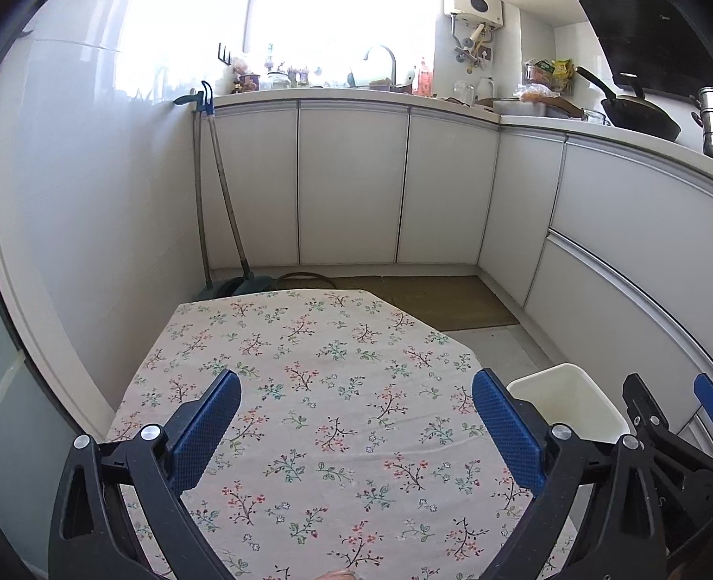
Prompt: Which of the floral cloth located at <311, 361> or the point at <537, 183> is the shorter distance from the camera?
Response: floral cloth located at <311, 361>

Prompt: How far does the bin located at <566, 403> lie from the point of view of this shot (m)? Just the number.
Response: 0.439

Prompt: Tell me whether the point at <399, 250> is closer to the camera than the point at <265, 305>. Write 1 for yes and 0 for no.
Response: 0

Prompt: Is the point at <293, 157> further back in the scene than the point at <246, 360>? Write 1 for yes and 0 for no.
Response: 1

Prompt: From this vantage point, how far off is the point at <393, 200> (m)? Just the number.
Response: 1.054

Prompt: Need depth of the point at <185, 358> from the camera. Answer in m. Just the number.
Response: 0.422

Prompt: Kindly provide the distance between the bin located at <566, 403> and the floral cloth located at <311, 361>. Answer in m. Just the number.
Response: 0.520

